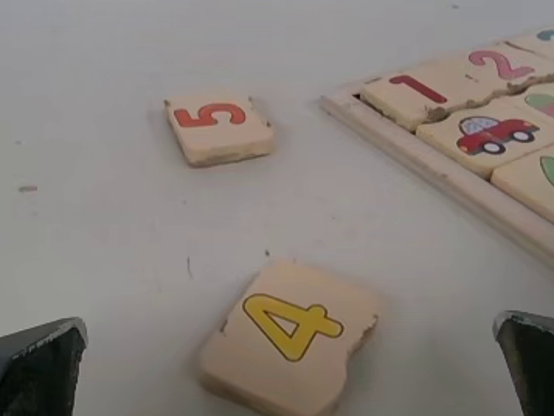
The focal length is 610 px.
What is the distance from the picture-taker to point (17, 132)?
0.608 feet

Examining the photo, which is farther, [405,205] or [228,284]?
[405,205]

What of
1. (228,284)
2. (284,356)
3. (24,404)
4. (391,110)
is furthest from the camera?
(391,110)

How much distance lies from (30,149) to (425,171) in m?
0.115

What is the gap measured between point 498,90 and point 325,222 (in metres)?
0.085

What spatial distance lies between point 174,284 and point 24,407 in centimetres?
6.6

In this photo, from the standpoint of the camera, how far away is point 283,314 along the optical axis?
0.125 m

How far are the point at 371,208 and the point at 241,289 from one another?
1.80 inches

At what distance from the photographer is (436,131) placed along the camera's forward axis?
0.184 m

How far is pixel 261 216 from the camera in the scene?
159mm

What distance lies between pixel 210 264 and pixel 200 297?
1.1cm

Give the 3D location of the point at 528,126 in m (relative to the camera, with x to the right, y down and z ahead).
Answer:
(0.074, -0.024, 0.188)

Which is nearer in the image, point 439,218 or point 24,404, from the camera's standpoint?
point 24,404

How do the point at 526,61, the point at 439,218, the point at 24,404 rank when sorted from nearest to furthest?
the point at 24,404 < the point at 439,218 < the point at 526,61

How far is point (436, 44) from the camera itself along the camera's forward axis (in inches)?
9.79

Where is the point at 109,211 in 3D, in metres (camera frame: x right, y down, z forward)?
(-0.044, 0.001, 0.157)

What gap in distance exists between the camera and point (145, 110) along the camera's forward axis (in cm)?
19.9

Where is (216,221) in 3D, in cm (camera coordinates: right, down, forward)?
(-1.6, 0.4, 15.6)

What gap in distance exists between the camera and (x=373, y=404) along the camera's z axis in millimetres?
114

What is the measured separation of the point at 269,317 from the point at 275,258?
0.98 inches

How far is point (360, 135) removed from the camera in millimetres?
192

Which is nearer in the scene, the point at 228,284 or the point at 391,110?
the point at 228,284

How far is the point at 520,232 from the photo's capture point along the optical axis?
0.154 m
